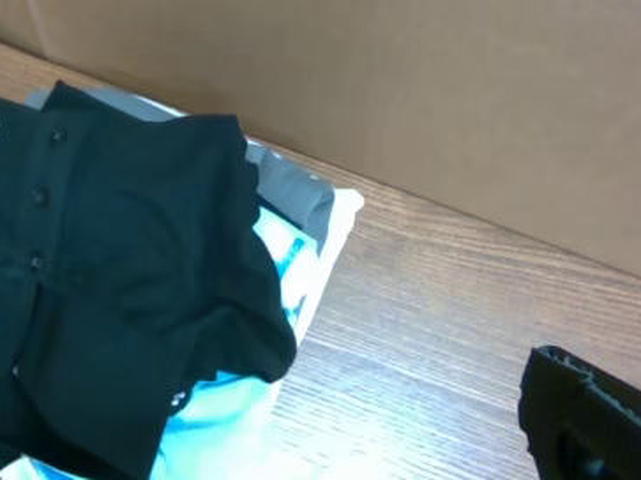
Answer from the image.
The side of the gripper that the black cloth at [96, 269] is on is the left.
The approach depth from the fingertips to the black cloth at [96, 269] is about 20.1 cm.
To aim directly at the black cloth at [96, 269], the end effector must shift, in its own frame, down.
